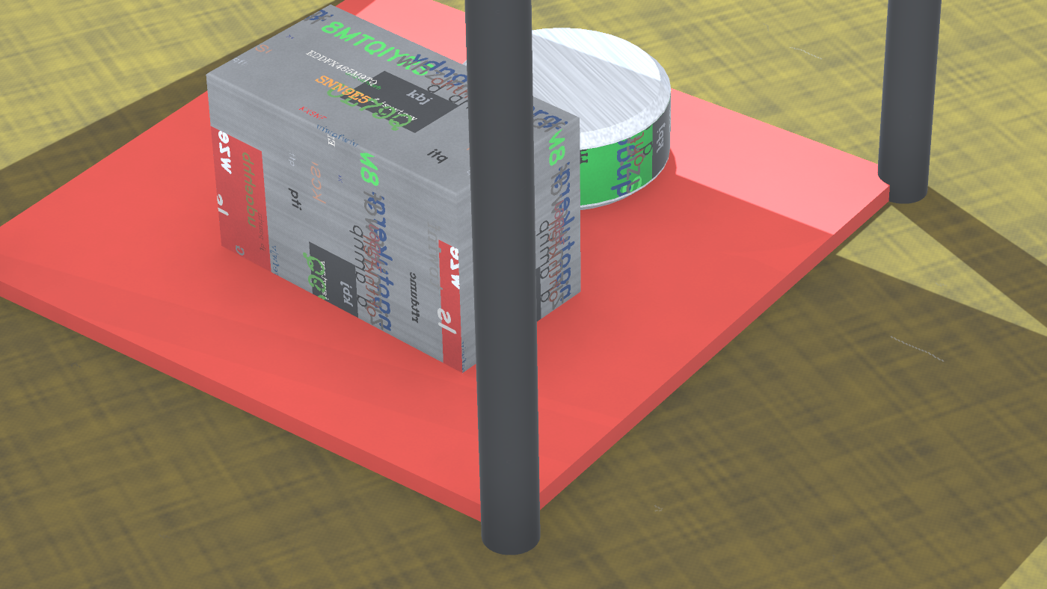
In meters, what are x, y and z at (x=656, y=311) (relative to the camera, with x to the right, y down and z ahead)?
(0.048, 0.006, 1.107)

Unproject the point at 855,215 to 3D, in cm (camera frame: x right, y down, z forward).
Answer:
(12.5, -3.0, 115.5)

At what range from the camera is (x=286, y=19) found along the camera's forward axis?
1294 mm

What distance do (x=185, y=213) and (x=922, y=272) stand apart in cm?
27.9

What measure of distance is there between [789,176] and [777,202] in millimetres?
18

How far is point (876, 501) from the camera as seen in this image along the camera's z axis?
1030mm

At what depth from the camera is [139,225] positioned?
1.16 m

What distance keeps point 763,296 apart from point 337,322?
15.5 centimetres

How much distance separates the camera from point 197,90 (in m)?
1.25

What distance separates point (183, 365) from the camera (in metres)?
1.09

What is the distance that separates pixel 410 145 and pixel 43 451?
0.543 ft

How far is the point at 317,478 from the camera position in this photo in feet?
3.43

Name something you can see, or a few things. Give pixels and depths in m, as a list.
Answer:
- box (375, 179): 1.060 m

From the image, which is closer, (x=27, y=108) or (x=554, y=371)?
(x=554, y=371)

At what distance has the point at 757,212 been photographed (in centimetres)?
115.8

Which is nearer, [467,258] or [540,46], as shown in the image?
[467,258]

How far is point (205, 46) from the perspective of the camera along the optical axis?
127.7 centimetres
